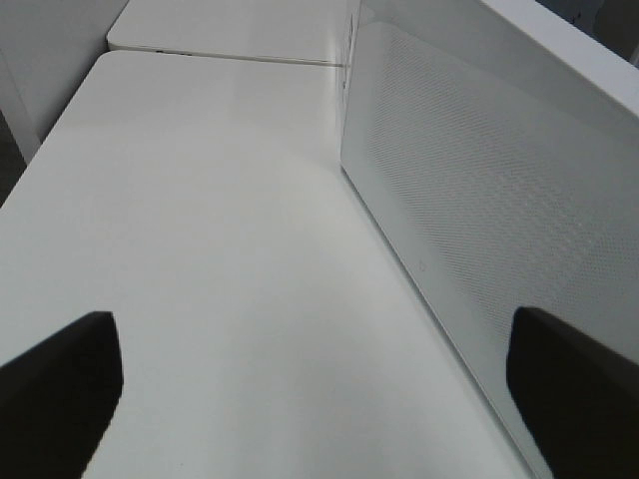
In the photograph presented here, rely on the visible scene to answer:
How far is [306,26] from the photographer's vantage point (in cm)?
74.1

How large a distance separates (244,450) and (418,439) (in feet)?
0.388

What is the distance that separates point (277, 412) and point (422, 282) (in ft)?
0.524

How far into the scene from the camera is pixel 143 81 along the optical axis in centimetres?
63.1

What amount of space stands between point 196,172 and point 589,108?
38.7 centimetres

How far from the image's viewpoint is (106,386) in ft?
0.367

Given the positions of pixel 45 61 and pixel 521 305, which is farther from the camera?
pixel 45 61

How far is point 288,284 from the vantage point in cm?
42.3

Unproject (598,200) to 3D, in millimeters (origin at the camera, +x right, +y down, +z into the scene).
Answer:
(131, -8, 231)

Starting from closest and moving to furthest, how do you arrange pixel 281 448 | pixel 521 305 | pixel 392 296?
1. pixel 521 305
2. pixel 281 448
3. pixel 392 296

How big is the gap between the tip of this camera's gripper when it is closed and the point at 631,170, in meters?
0.170

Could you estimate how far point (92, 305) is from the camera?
40.3cm

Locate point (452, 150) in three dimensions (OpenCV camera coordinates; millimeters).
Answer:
(90, -45, 330)

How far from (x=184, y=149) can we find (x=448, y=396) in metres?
0.366

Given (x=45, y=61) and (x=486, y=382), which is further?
(x=45, y=61)

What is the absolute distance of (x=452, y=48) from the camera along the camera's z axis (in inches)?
11.99

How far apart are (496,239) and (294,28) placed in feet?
1.776

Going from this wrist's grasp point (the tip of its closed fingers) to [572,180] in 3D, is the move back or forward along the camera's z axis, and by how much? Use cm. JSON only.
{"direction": "forward", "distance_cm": 12.2}

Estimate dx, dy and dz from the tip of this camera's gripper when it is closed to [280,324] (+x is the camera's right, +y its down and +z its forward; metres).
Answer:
(-0.030, 0.054, 0.275)

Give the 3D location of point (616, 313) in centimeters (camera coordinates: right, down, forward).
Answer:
(14.2, 4.6, 23.7)

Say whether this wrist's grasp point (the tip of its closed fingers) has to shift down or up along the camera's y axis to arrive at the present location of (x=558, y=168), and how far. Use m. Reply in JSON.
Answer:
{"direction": "up", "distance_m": 0.057}

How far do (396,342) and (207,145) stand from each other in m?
0.303

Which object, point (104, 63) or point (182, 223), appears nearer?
point (182, 223)

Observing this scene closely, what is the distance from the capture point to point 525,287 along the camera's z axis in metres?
0.294

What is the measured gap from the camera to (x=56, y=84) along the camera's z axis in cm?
58.8

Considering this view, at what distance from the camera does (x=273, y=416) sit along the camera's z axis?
0.346 m

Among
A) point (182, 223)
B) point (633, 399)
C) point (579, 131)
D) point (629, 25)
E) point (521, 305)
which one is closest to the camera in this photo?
point (633, 399)
